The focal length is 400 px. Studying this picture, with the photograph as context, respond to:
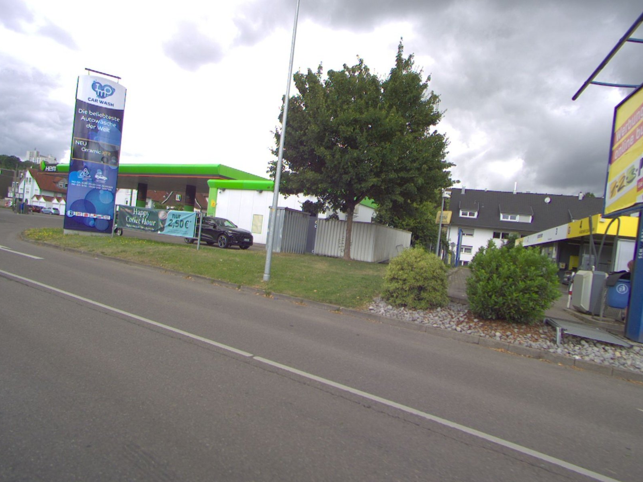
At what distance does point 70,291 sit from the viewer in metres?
7.97

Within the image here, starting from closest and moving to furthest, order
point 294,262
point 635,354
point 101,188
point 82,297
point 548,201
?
point 635,354
point 82,297
point 294,262
point 101,188
point 548,201

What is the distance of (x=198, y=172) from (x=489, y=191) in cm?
5184

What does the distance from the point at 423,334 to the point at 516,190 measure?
2561 inches

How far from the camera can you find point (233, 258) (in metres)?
13.9

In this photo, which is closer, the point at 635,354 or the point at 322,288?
the point at 635,354

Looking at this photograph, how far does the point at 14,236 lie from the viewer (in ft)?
60.4

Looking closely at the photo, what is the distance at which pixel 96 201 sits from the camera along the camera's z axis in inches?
760

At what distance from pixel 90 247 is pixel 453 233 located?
56282 mm

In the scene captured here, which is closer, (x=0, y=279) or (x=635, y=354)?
(x=635, y=354)

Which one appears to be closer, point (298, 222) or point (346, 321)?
point (346, 321)

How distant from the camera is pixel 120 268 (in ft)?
39.6

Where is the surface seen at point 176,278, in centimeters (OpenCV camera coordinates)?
(-418, 103, 1137)

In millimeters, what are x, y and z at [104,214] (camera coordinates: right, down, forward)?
(-10714, -1265, 19550)

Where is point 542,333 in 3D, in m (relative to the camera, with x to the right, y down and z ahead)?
(4.29, 1.74, 7.69)

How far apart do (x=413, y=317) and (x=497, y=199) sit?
62547 millimetres

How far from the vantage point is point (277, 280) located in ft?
36.5

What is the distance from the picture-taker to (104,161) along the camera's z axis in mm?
19407

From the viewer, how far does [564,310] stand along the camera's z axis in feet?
36.7

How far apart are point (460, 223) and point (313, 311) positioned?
57299 millimetres

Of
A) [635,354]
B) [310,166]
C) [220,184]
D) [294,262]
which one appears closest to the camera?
[635,354]

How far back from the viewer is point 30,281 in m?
8.52

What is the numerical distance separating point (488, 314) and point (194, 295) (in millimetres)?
6355
